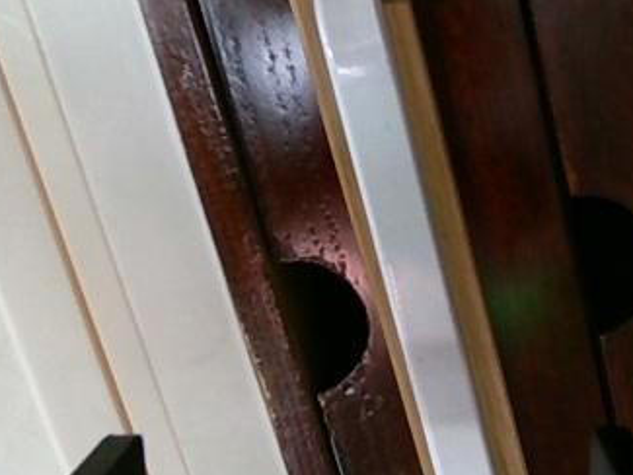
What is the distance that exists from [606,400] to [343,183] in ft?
0.325

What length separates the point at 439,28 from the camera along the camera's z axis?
0.617 feet

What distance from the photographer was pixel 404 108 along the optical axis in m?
0.163

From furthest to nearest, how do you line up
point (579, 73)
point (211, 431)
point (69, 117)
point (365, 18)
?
point (211, 431), point (69, 117), point (579, 73), point (365, 18)

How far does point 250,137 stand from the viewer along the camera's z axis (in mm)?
204

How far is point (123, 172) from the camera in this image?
21.0cm

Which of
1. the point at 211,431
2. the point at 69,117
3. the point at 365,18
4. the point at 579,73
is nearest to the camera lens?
the point at 365,18

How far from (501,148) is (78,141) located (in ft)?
0.369

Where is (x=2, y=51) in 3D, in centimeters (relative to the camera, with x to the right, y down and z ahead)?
(-8.0, -4.9, 20.3)

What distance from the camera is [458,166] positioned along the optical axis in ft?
0.652

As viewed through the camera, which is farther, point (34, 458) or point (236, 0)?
point (34, 458)

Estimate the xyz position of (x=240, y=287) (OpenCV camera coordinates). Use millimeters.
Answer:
(-20, 13, 216)

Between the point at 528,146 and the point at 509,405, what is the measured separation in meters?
0.076

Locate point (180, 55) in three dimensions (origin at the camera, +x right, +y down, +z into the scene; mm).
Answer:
(-35, -47, 198)

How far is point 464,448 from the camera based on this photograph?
188 millimetres

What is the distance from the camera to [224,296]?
8.57 inches

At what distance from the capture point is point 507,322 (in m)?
0.211

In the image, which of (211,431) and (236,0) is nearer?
(236,0)

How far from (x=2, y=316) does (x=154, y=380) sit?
0.046m

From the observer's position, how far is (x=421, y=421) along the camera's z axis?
0.187 m

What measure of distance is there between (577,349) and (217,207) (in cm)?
10.8

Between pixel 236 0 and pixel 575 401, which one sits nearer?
pixel 236 0

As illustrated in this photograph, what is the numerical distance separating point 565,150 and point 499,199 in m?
0.022
